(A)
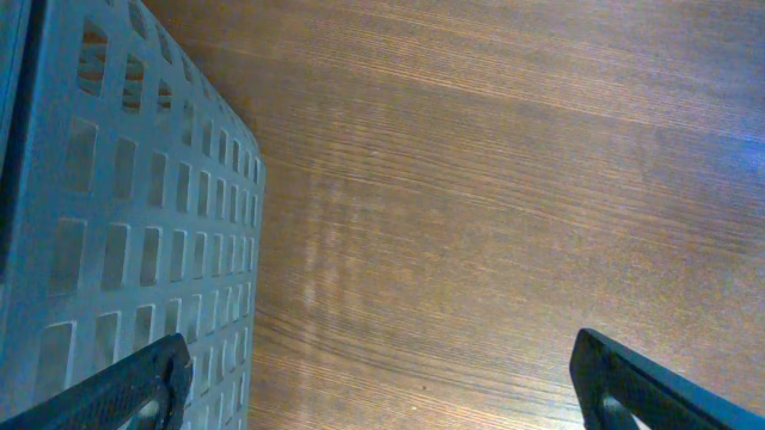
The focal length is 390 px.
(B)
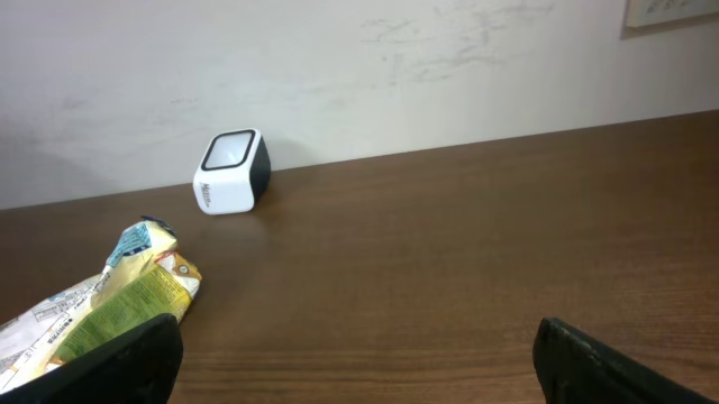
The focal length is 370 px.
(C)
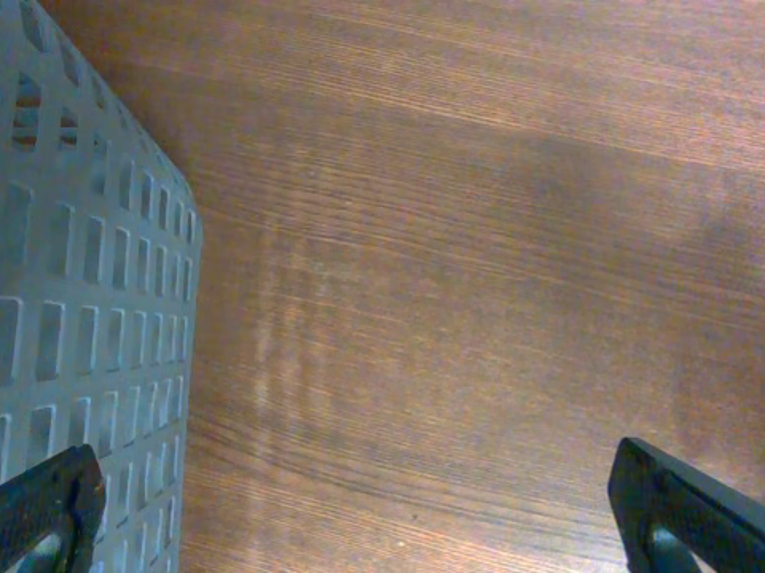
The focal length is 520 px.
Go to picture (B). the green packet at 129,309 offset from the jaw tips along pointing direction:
17.0 cm
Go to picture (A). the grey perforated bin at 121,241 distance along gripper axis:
6.7 cm
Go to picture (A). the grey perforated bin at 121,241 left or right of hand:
Left
